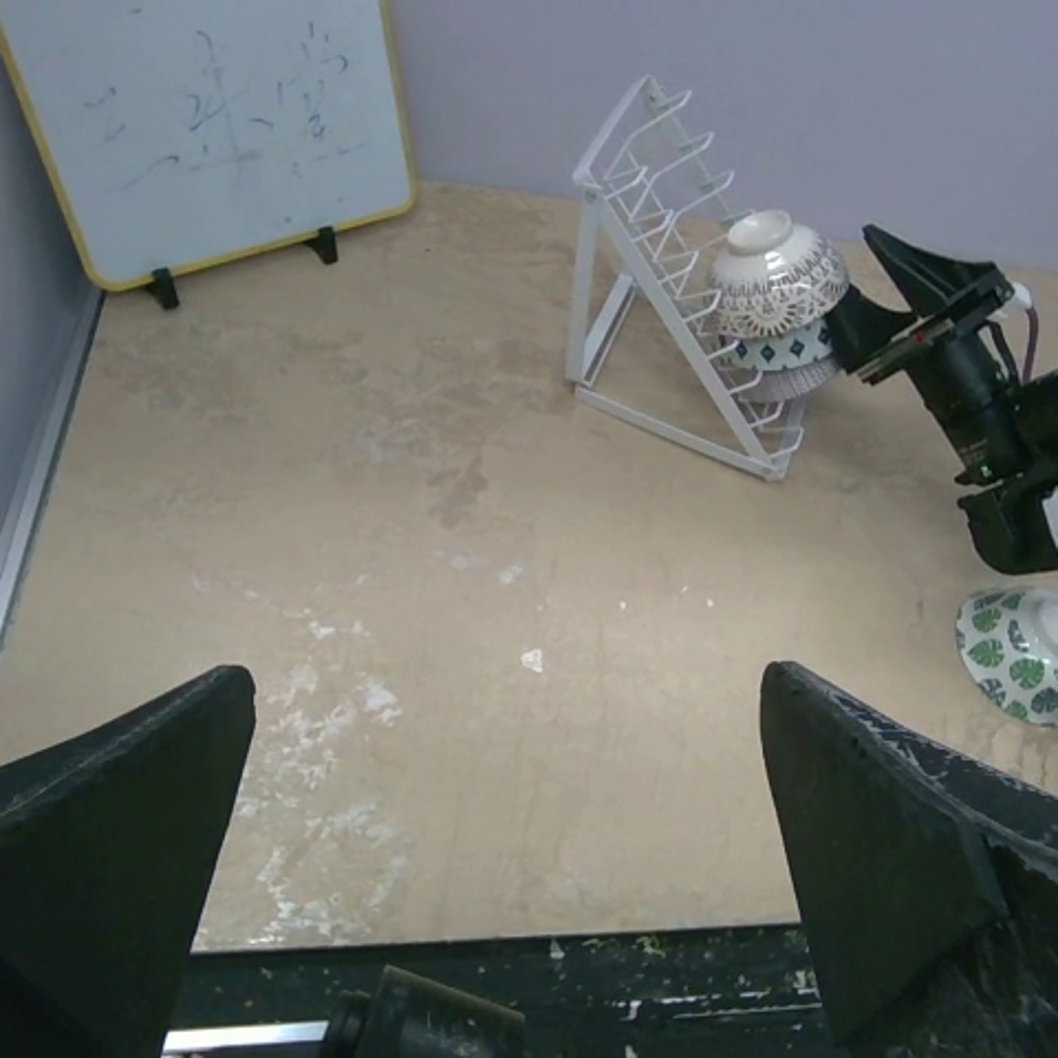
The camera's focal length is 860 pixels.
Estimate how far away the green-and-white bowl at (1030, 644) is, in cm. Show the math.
True size ≈ 10.4 cm
Edges: (1029, 589), (1029, 721)
Size in the image = 721 − 589 = 132 px
Distance from the camera = focal length × true size / size in the image = 860 × 10.4 / 132 = 67.8 cm
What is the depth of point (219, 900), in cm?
48.4
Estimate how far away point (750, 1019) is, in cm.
51.2
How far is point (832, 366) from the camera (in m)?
0.674
